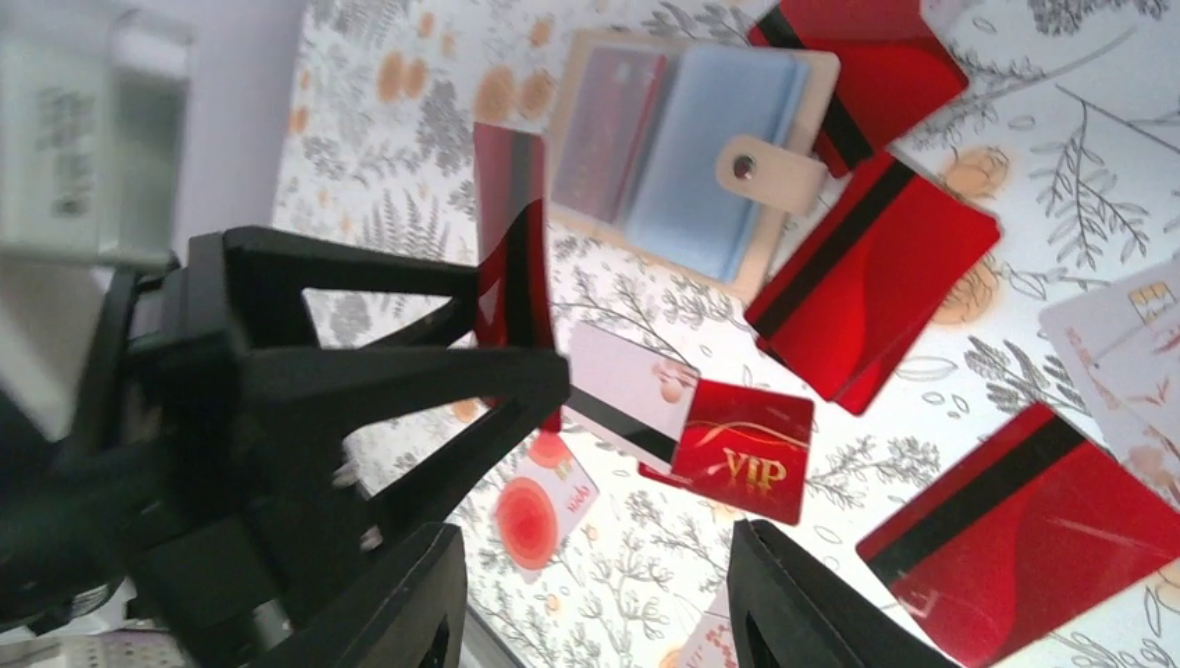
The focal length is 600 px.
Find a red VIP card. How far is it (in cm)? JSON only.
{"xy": [1034, 532], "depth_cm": 19.3}
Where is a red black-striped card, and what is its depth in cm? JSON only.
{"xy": [514, 323], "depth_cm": 16.6}
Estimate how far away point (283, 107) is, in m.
0.65
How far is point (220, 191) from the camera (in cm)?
64.9
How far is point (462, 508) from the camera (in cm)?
40.2
